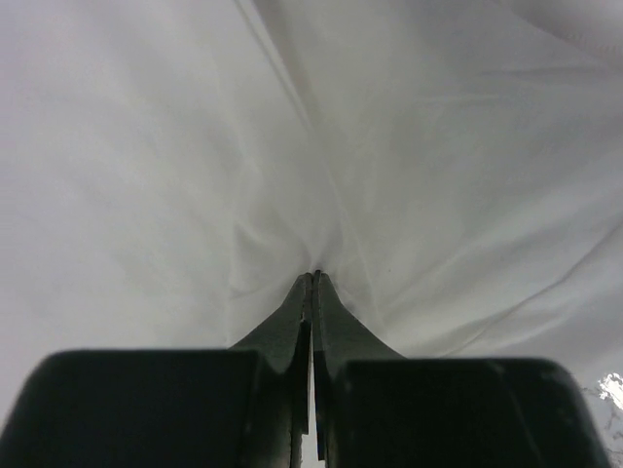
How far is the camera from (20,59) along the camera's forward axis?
16.3 centimetres

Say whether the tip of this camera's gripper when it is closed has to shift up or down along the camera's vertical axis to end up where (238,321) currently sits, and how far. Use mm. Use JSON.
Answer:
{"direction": "down", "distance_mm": 19}

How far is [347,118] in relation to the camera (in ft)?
0.49

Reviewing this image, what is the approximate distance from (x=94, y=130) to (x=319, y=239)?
0.11 metres

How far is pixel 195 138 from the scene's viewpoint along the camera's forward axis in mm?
158

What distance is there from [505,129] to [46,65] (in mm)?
191

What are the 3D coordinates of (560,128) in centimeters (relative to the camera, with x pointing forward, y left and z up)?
(14.0, -9.0, 4.0)

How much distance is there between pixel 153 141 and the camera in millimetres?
161

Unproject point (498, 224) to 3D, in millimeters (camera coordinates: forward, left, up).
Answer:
(148, -71, 4)

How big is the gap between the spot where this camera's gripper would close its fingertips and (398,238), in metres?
0.04

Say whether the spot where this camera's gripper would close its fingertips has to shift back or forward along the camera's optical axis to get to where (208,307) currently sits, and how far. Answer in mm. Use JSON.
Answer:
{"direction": "forward", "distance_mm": 20}

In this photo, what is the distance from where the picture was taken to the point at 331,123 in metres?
0.15

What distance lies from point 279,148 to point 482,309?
105 mm

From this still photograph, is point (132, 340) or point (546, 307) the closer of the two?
point (546, 307)

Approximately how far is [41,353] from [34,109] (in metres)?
0.12

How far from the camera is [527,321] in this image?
152mm

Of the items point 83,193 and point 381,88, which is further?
point 83,193

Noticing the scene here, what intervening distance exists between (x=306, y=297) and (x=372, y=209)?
55 millimetres

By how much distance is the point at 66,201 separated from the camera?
6.70 inches

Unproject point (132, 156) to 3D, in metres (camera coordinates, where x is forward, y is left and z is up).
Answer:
(0.163, 0.079, 0.034)

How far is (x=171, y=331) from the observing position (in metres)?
0.17

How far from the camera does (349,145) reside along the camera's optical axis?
151 mm

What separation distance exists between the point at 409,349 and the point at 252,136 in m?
0.11

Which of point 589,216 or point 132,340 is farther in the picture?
point 132,340

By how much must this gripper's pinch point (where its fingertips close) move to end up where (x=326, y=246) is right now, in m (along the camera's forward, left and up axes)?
(0.008, -0.006, 0.014)
